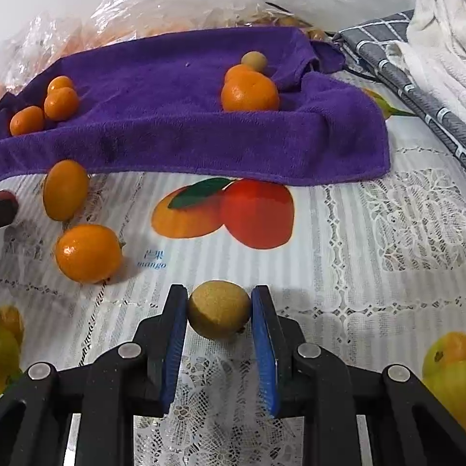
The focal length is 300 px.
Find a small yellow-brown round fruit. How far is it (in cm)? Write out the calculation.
Location: (219, 318)
Edges: (219, 280), (219, 339)
Size in the image = 339 - 280 = 59 px
Physical size: about 2.3 cm
Depth = focal length * physical size / size in the image = 300 * 2.3 / 59 = 11.7 cm
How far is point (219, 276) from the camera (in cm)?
14.7
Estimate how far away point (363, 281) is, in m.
0.132
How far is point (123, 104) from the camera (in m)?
0.267
